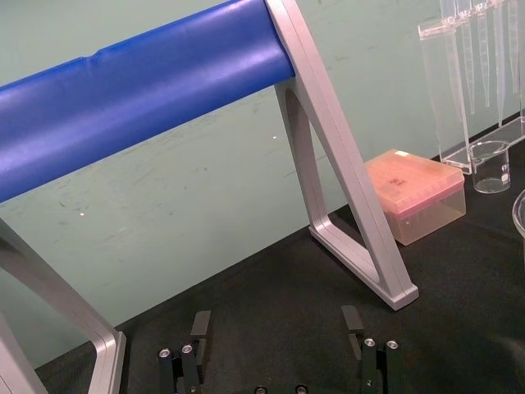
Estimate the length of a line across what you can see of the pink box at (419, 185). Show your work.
True size ≈ 8.5 cm
Opposite edges: (405, 152), (438, 228)
Size in the image = √((438 - 405)² + (228 - 152)²) = 83 px
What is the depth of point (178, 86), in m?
0.219
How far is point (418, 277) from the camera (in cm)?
28.3
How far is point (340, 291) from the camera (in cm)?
30.9
